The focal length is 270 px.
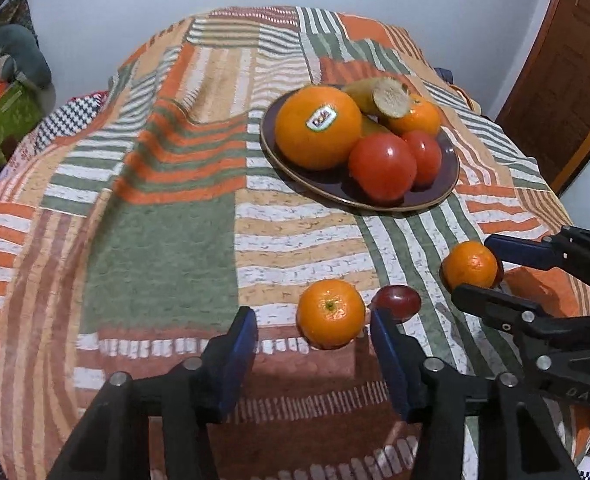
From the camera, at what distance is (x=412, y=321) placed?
0.139 metres

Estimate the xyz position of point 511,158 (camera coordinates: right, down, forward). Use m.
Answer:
(0.310, -0.121, 0.278)

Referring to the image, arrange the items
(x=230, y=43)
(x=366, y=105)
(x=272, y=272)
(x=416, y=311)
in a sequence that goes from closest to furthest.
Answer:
1. (x=416, y=311)
2. (x=272, y=272)
3. (x=366, y=105)
4. (x=230, y=43)

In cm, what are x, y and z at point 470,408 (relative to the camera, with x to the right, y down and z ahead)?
(4.9, 4.9, 5.2)

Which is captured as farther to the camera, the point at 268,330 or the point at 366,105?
the point at 366,105

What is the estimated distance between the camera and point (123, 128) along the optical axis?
24.7cm

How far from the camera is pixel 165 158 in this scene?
209 mm

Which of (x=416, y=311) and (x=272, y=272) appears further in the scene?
(x=272, y=272)

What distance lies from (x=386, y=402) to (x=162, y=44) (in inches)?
22.08

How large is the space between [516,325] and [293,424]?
0.112 metres

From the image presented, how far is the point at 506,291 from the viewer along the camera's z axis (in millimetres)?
151

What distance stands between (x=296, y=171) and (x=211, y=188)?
66 millimetres

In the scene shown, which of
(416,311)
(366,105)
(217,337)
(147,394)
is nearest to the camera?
(147,394)

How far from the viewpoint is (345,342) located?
0.123 metres

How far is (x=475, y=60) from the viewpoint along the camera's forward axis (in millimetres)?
1183

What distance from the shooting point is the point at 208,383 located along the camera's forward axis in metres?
0.071

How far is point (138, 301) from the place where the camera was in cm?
13.3

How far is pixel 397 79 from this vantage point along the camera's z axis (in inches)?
14.45

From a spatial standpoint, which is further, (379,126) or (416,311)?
(379,126)

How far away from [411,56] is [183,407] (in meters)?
0.668

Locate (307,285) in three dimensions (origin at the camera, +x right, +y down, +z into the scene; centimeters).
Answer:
(0.7, 2.7, 15.3)

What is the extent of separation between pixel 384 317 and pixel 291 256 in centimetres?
7.6

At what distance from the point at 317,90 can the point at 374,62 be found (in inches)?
12.36
